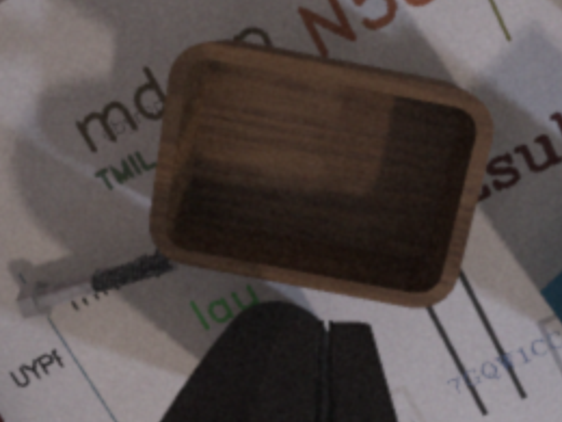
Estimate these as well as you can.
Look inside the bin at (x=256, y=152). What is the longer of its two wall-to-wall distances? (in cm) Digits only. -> 6.6
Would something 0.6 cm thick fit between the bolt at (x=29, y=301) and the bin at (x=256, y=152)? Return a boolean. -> True
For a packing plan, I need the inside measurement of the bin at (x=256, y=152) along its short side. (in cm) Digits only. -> 4.5
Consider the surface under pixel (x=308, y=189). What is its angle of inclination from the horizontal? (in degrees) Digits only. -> 0
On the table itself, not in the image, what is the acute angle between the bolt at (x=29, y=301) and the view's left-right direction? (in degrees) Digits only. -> 19
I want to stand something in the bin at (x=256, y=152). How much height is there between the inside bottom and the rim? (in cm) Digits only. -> 2.3
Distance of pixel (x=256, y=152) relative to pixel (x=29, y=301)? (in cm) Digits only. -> 7.4
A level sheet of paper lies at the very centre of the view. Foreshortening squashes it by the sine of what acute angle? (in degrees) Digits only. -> 72
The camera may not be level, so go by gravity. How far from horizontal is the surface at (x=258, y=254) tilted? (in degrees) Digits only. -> 88
